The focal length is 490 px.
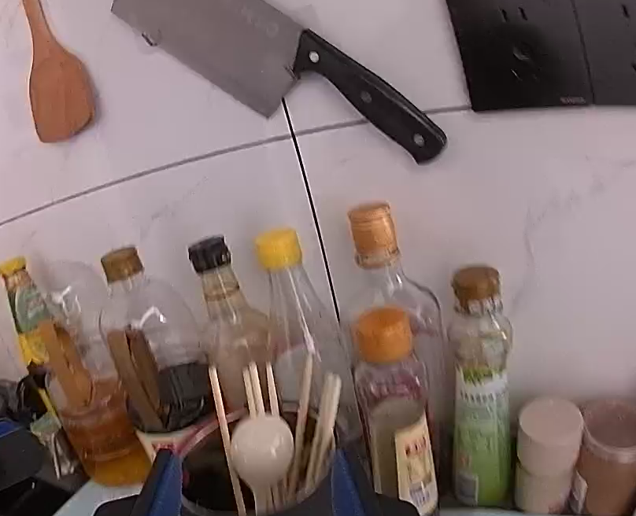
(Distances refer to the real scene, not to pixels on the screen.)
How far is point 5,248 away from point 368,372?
1.762 ft

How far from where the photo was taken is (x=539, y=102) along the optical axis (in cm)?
29.1

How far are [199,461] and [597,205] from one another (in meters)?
0.324

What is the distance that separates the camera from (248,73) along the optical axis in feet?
1.157

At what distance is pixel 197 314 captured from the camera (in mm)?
460

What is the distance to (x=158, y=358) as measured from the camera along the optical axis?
40.9 centimetres

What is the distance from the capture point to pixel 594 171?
0.972 feet

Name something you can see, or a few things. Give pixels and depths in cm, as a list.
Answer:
- spatula (58, 81): 41.5 cm
- cleaver (212, 30): 34.4 cm

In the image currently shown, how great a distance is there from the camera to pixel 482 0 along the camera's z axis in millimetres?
276

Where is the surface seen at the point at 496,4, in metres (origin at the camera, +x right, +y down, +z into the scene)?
(0.121, -0.171, 0.274)

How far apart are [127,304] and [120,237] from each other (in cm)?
11.1

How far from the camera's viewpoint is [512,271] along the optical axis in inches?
13.66

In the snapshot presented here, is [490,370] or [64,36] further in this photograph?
[64,36]

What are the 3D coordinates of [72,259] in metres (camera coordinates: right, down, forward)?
(-0.286, -0.006, 0.519)

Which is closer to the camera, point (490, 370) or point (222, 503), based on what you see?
point (222, 503)

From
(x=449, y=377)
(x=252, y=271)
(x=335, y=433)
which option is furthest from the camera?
(x=252, y=271)

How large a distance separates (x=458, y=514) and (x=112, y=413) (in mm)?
359

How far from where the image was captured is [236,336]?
0.392 m
